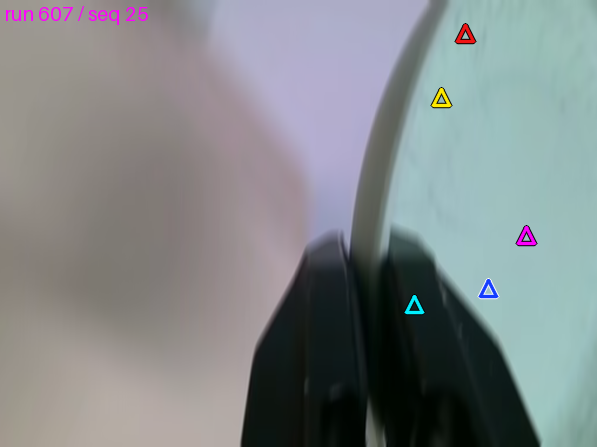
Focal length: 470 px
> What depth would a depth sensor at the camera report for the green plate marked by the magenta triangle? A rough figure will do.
around 151 mm
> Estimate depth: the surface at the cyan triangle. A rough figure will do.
around 69 mm
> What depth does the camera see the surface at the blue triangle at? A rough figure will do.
around 139 mm
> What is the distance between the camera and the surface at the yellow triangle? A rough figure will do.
around 122 mm
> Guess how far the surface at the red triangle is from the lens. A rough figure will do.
around 123 mm
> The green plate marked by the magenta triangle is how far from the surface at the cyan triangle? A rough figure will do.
around 101 mm
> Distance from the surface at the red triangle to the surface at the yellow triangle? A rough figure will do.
around 19 mm
